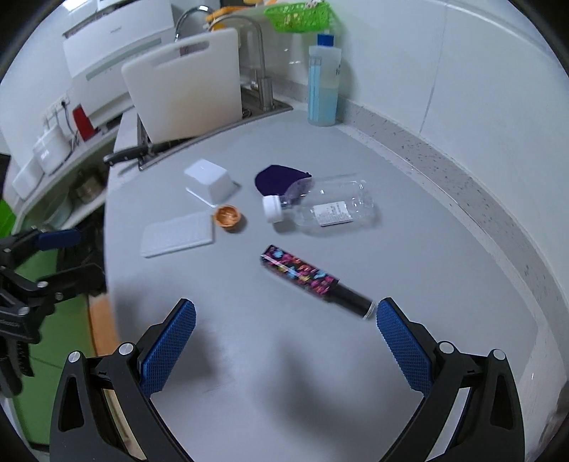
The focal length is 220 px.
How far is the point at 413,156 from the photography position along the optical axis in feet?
1.074

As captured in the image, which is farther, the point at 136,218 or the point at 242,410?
the point at 136,218

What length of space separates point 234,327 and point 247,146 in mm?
322

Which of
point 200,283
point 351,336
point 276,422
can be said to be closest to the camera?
point 276,422

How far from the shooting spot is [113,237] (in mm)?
275

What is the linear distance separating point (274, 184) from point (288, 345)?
20.7cm

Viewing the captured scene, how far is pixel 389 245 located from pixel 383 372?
0.152 meters

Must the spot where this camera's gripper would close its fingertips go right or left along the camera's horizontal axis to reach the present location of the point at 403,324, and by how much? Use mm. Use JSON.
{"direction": "right", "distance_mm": 49}

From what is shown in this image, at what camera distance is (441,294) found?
0.686ft

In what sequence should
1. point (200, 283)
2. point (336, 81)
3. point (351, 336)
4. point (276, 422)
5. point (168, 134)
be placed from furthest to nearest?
point (168, 134), point (336, 81), point (200, 283), point (351, 336), point (276, 422)

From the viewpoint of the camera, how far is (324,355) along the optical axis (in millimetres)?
185

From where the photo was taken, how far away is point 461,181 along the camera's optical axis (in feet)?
0.857

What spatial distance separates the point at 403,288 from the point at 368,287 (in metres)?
0.044

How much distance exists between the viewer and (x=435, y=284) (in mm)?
216

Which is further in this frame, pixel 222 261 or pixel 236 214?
pixel 236 214

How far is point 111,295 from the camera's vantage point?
22.0cm

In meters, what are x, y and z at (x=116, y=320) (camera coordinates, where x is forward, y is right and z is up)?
(0.202, -0.217, -0.100)

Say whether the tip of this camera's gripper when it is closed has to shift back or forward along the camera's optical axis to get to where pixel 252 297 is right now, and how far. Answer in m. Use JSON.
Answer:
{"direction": "forward", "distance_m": 0.093}

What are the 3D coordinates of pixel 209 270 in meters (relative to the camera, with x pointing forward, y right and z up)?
(0.241, -0.090, -0.034)

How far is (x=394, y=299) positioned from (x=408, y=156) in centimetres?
27.3

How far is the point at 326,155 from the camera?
357 mm

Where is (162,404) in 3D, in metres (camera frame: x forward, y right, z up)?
(0.152, -0.129, -0.170)

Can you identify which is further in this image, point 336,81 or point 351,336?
point 336,81

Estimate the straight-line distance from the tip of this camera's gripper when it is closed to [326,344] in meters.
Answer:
0.096

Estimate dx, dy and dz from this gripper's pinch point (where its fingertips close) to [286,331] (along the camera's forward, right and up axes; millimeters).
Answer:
(72, -1, -52)

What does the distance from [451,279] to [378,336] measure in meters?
0.130

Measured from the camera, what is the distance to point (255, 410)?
15.6 centimetres
